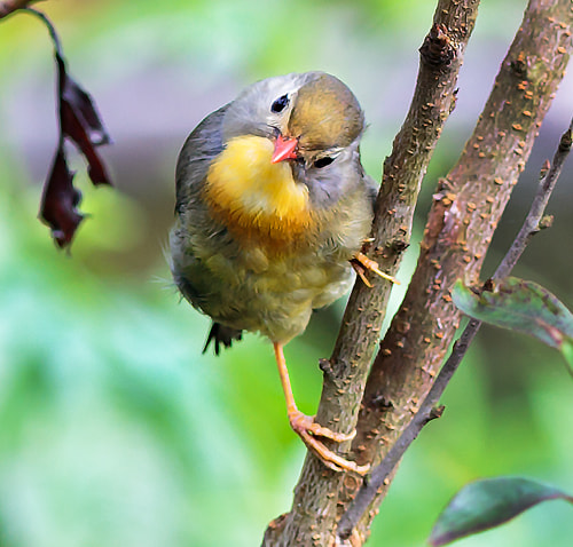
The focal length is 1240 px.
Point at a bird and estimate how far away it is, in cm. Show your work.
Position in the image: (276, 219)
Edges: (276, 78), (304, 442)
Span in pixels = √((304 − 276)² + (442 − 78)²) = 365 px
Real span ≈ 11.1 cm
Depth = focal length × real span ÷ span in pixels = 1240 × 11.1 ÷ 365 = 37.7 cm
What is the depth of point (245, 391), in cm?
49.1
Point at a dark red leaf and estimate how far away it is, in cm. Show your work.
Position in the image: (81, 123)
Edges: (56, 54), (103, 183)
Span in pixels = √((103 − 56)² + (183 − 54)²) = 137 px
Real span ≈ 3.6 cm
Depth = focal length × real span ÷ span in pixels = 1240 × 3.6 ÷ 137 = 32.6 cm
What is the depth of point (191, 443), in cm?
45.7
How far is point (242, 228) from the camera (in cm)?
37.7
